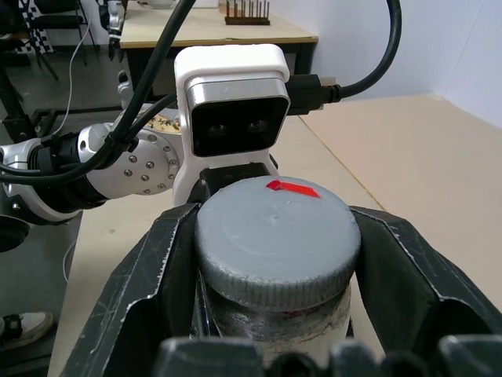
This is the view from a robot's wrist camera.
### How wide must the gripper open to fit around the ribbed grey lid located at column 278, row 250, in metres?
Approximately 0.04 m

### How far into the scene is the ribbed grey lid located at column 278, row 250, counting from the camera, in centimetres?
Approximately 8 cm

